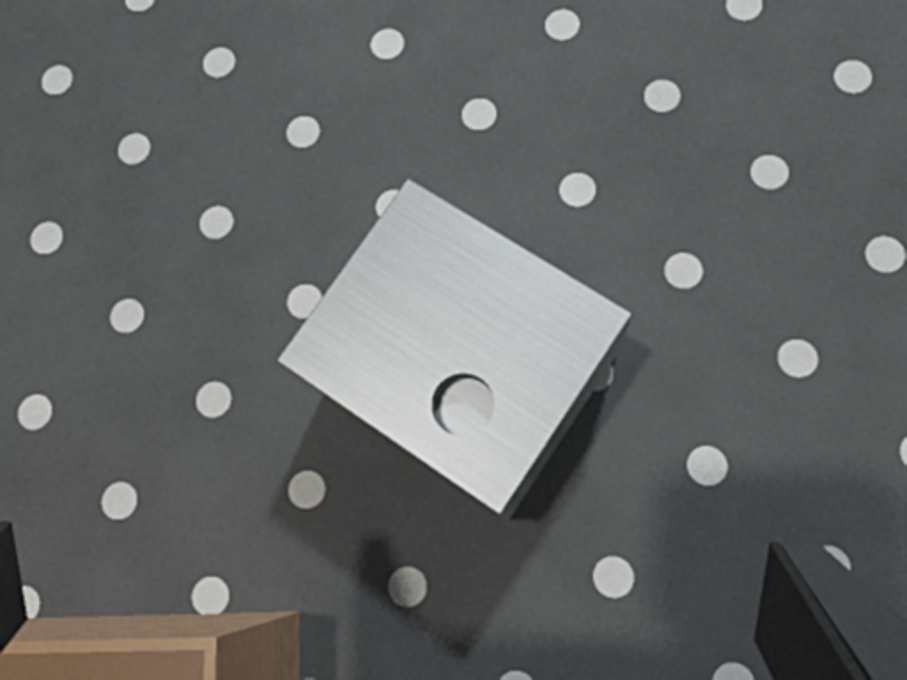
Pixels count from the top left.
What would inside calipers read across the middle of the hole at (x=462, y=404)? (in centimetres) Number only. 1.6
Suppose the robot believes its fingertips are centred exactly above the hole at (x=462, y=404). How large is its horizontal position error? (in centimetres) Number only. 3.9
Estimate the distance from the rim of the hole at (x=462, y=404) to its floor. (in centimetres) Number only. 0.8
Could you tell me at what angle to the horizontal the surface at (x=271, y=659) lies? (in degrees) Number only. 90
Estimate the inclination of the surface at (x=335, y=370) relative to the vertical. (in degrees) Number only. 90
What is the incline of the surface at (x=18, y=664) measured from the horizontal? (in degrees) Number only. 0
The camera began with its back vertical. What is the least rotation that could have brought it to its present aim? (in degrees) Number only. 75
